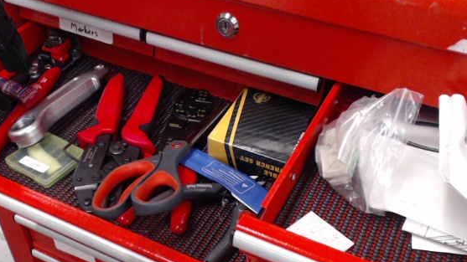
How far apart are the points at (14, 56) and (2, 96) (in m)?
0.052
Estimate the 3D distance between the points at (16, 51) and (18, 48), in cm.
0.5
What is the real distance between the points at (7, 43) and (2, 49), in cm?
0.8
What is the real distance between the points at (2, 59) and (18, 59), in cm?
1.8
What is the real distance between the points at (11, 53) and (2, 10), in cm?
7.2
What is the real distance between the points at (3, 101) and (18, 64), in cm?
5.5
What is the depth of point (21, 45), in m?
0.502
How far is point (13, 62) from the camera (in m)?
0.515
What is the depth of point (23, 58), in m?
0.508
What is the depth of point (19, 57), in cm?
50.7
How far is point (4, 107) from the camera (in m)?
0.485
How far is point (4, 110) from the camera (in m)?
0.488
